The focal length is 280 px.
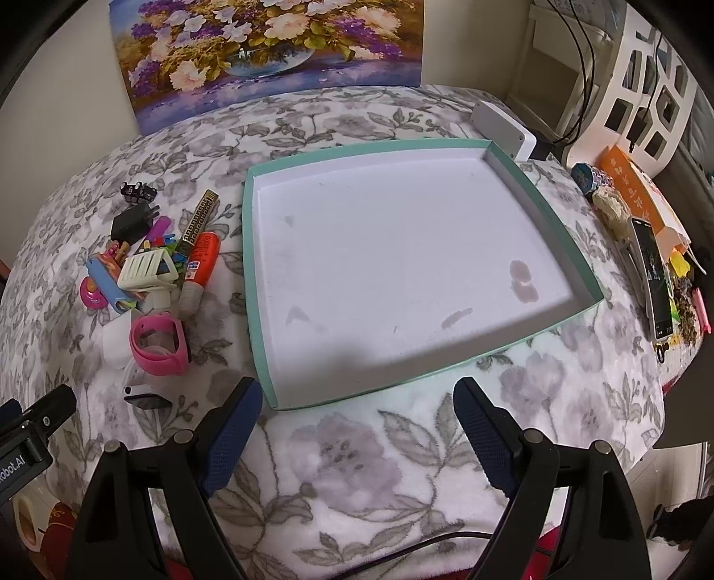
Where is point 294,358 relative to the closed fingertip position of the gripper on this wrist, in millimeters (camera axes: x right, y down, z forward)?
(-44, 0, 58)

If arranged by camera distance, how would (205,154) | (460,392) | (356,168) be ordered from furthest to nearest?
(205,154) > (356,168) > (460,392)

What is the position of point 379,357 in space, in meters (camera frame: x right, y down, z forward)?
(0.017, 0.035, 0.187)

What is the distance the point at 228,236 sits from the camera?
237mm

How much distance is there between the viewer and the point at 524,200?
0.250m

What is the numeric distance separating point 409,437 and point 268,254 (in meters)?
0.182

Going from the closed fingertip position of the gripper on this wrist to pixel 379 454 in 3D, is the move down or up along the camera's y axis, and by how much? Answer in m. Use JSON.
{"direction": "down", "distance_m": 0.060}

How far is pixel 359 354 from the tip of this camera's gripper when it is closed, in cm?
6.0

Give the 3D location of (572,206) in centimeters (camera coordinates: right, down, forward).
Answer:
(29.2, -13.5, 26.5)

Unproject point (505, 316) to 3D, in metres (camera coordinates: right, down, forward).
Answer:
(0.122, 0.008, 0.199)

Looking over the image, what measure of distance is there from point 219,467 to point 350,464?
11.3cm

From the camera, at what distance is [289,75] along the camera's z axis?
13.88 inches

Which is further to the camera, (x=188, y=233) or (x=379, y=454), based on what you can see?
(x=188, y=233)

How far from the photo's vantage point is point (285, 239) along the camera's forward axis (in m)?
0.230

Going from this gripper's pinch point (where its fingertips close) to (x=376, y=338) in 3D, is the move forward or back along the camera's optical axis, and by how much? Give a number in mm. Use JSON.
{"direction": "forward", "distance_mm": 64}

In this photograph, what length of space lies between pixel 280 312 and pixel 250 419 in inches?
4.50

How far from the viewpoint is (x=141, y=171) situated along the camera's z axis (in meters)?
0.307

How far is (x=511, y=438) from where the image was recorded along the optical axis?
6.7 cm

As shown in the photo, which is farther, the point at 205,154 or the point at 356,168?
the point at 205,154

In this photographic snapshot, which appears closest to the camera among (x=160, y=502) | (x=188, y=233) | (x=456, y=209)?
(x=160, y=502)

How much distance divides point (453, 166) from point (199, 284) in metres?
0.295

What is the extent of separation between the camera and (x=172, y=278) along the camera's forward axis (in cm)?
20.2

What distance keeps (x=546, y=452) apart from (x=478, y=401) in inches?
1.30

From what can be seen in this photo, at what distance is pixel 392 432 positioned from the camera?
167 mm

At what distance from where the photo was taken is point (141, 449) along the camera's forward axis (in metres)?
0.060

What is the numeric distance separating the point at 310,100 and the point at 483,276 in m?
0.398

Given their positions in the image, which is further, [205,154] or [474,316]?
[205,154]
